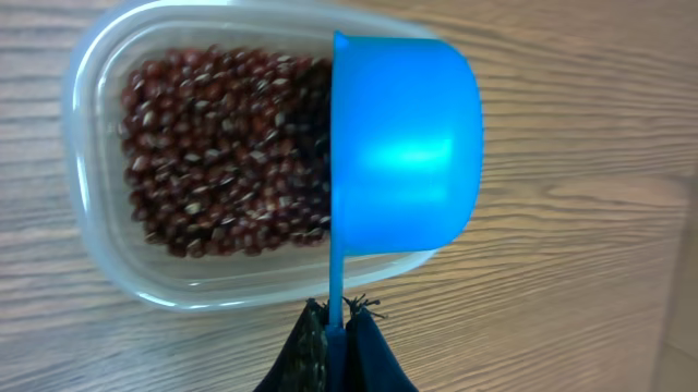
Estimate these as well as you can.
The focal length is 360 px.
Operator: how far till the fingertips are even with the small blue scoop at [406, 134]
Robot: roughly 2.2 cm
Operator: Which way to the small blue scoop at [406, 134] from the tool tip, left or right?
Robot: right
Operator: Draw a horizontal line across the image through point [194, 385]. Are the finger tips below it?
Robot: no
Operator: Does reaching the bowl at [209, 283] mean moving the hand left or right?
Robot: left
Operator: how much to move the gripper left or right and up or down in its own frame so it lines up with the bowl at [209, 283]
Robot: 8.1 cm to the left and 6.3 cm down
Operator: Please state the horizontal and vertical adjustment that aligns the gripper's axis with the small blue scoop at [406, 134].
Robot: 1.6 cm to the right and 4.6 cm up
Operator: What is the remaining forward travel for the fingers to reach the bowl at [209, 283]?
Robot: roughly 9.5 cm
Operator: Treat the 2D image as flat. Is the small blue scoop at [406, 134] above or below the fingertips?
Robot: above
